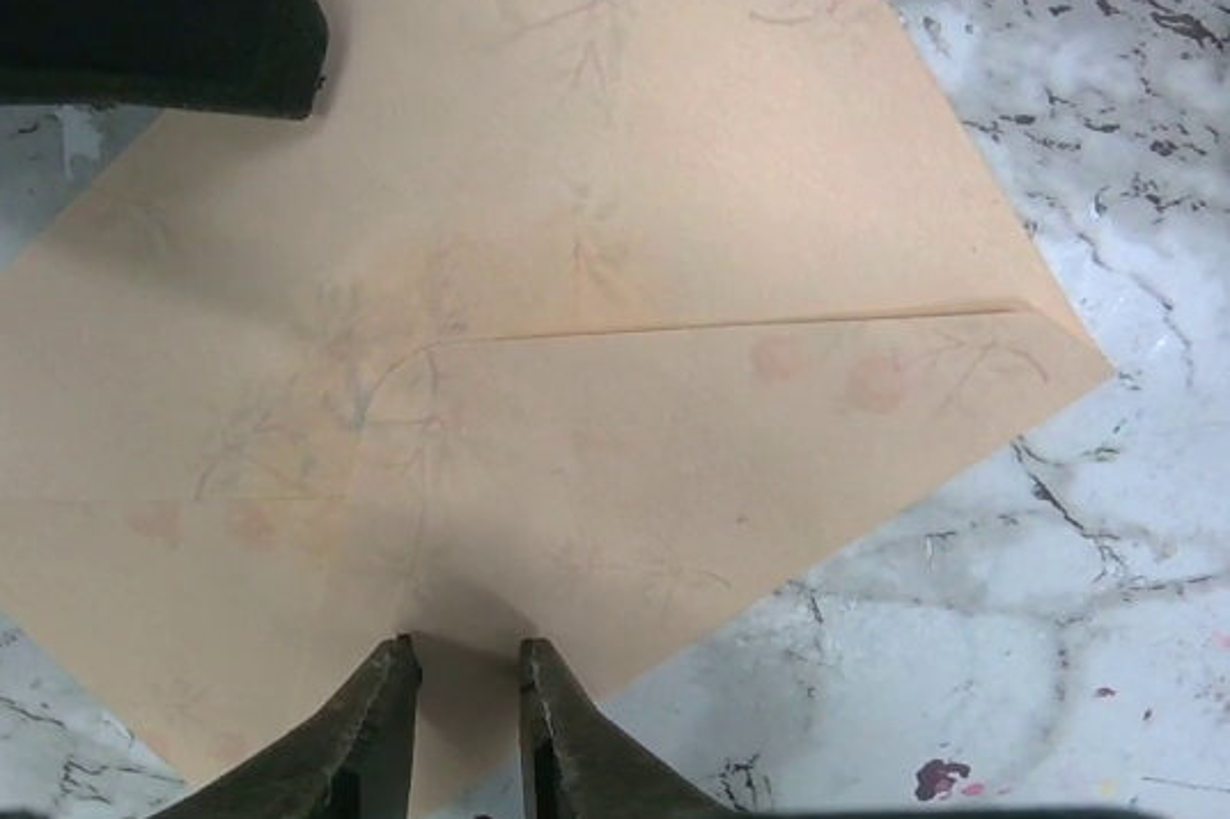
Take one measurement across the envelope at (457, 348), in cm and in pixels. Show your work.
Real span ≈ 16.4 cm
Edges: (17, 616), (922, 67)
Span in the image = sqrt((922 - 17)^2 + (616 - 67)^2) = 1059 px
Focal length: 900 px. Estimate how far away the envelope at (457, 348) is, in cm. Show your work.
Distance from the camera = focal length * real span / span in the image = 900 * 16.4 / 1059 = 13.9 cm
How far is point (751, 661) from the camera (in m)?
0.151
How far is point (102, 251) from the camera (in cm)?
13.3
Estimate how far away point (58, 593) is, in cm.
15.3
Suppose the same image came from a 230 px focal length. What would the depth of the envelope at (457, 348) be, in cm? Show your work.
Distance from the camera = focal length * real span / span in the image = 230 * 16.4 / 1059 = 3.6 cm
